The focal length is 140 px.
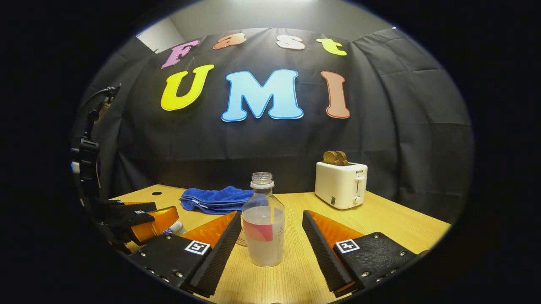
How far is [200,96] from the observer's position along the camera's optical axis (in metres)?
0.552

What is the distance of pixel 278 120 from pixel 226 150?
0.270 metres

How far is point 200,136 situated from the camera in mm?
570

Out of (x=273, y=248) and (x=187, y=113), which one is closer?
(x=273, y=248)

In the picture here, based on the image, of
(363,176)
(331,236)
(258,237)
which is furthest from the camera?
(363,176)

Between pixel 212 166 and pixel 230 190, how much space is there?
0.653ft

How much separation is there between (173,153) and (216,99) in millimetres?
384

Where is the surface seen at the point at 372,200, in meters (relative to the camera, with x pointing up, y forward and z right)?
(-0.201, 0.392, 0.399)

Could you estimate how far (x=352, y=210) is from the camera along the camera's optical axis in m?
0.355

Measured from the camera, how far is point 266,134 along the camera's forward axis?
0.569 m

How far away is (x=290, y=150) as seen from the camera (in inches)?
22.70

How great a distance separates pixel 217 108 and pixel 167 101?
35.4cm

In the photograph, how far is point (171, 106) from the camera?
0.547 m

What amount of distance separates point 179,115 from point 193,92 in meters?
0.152

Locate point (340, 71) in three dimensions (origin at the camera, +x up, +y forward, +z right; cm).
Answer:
(55.2, 55.5, 39.8)

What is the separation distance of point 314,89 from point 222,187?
27.26 inches

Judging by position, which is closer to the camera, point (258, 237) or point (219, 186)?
point (258, 237)

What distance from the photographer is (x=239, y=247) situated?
22.3 cm

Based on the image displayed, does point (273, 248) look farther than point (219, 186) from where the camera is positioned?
No

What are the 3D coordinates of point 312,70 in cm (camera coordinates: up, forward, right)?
(50.8, 55.1, 21.8)

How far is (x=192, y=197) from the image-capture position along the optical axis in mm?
390

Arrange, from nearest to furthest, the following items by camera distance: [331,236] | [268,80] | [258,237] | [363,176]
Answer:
[331,236] → [258,237] → [363,176] → [268,80]

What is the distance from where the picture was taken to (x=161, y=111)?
531 mm
